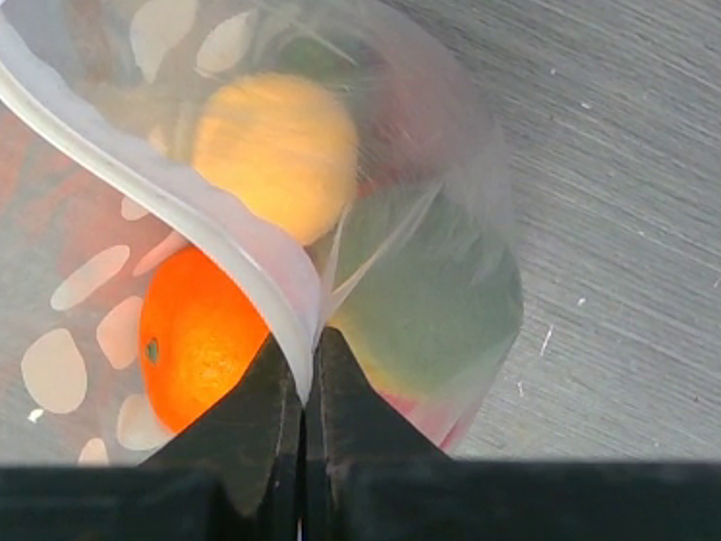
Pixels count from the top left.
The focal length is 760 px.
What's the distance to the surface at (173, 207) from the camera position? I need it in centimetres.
Around 11.2 cm.
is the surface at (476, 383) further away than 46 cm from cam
Nope
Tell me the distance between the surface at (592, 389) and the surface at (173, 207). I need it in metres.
Roughly 0.307 m.
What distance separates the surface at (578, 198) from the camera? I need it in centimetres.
The camera is 35.9 cm from the surface at (578, 198).
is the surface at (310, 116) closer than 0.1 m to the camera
Nope
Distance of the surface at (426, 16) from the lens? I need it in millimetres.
Approximately 343 mm.
